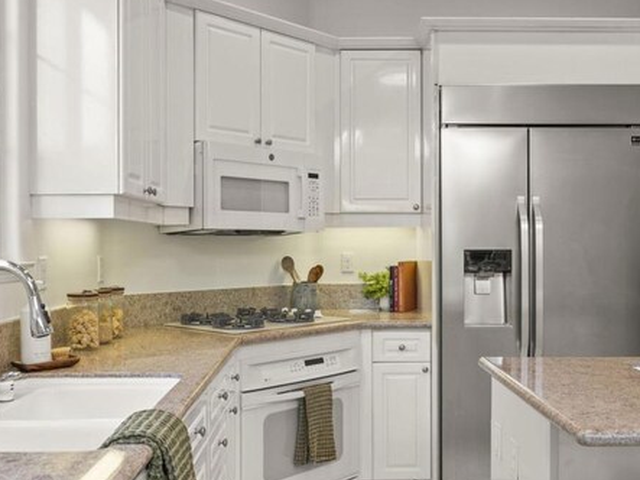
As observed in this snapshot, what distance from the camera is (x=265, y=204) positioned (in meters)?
3.45

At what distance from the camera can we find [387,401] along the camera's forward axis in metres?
3.52

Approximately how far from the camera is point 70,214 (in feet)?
8.08

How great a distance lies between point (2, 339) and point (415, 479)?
2.16 m

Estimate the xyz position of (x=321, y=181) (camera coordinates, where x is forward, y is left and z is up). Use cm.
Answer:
(368, -1, 30)

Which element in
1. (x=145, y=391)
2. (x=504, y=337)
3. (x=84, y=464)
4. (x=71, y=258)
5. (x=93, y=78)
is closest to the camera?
(x=84, y=464)

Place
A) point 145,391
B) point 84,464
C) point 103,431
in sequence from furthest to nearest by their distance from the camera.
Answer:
1. point 145,391
2. point 103,431
3. point 84,464

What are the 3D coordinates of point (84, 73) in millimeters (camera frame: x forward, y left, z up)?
(2454, 801, 568)

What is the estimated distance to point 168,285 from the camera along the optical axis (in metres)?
3.58

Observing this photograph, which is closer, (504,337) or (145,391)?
(145,391)

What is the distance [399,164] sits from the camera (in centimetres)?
378

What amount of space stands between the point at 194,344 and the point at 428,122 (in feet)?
5.80

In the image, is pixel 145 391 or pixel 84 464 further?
pixel 145 391

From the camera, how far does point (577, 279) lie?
11.2 feet

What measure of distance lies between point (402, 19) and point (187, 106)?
1611 mm

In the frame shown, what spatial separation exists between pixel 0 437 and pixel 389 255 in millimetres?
2792

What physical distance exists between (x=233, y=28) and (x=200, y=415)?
6.50 feet

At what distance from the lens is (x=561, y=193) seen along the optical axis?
3429 mm

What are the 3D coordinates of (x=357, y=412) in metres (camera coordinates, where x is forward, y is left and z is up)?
(3.50, -0.18, -0.85)

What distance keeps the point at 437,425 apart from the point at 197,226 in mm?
1496

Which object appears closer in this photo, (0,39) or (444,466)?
(0,39)

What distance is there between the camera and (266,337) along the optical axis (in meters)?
3.04

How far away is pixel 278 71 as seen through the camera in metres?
3.55
